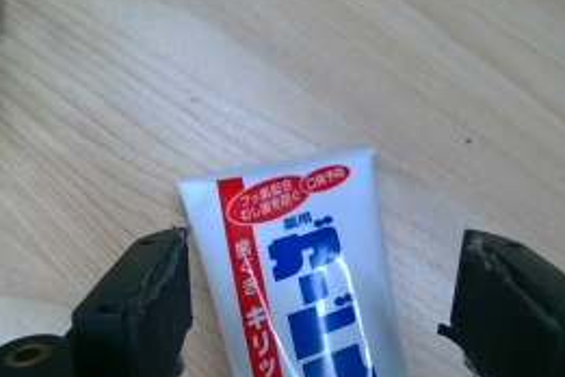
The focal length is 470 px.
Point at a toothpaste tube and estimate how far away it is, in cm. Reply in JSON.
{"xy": [284, 217], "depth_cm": 13.3}
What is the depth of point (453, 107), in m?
0.167
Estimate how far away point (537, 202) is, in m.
0.162
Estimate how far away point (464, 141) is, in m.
0.164
